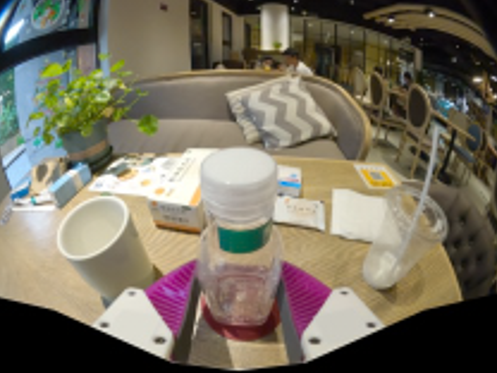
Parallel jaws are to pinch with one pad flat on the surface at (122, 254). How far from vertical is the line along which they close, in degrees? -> 88
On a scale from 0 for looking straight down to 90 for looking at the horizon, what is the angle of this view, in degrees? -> 55
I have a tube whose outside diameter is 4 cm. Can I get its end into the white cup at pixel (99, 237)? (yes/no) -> Yes
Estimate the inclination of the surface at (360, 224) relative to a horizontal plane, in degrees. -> 1
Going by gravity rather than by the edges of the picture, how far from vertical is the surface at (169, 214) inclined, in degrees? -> 1
